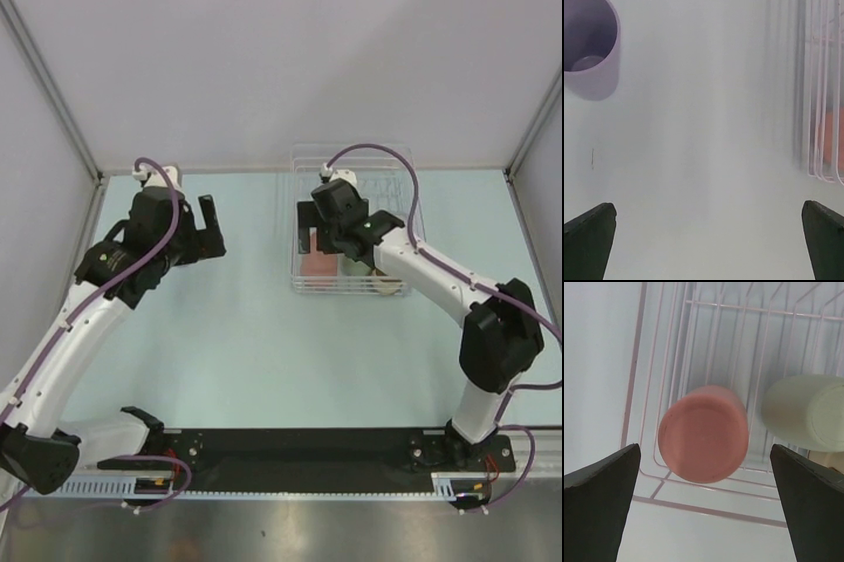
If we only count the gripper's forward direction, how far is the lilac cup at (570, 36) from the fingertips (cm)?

25.8

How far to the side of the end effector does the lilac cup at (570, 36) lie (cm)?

15.3 left

